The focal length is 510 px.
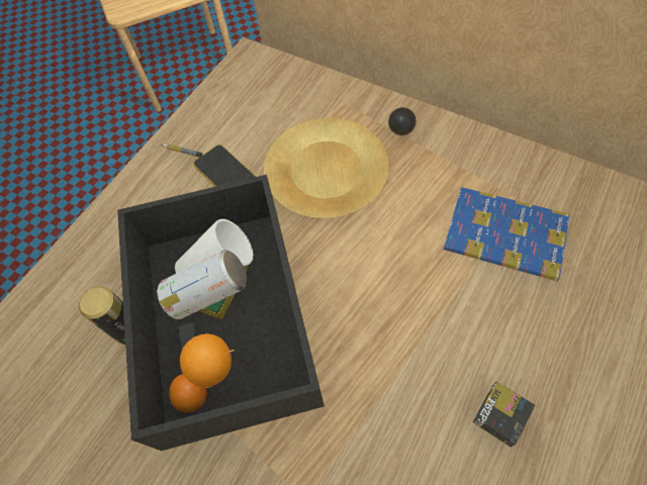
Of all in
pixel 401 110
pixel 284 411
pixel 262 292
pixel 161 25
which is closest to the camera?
pixel 284 411

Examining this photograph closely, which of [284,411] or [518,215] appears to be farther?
[518,215]

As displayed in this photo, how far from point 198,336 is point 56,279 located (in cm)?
36.5

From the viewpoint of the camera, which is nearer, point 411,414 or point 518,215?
point 411,414

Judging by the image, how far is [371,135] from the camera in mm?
1038

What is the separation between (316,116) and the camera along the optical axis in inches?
43.11

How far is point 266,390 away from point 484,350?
362mm

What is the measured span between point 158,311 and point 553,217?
0.73 m

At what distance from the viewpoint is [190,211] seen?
897 mm

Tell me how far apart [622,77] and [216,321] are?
845 mm

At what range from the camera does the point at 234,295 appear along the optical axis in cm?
89.4

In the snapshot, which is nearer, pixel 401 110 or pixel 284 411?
pixel 284 411

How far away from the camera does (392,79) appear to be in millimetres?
1203

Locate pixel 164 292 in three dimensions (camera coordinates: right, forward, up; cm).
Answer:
(-23.6, 74.8, -7.4)

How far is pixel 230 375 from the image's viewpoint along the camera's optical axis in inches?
32.59

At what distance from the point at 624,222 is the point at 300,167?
61.7 cm

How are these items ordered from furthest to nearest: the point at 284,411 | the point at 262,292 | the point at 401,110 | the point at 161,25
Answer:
the point at 161,25 > the point at 401,110 > the point at 262,292 > the point at 284,411

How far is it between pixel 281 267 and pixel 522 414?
458 millimetres

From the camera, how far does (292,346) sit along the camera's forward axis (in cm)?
84.6

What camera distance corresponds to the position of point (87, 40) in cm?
252.0

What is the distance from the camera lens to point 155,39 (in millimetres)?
2494

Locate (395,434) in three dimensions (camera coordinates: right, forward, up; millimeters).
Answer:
(111, 773, -294)

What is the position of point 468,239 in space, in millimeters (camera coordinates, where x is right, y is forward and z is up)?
(262, 913, 5)
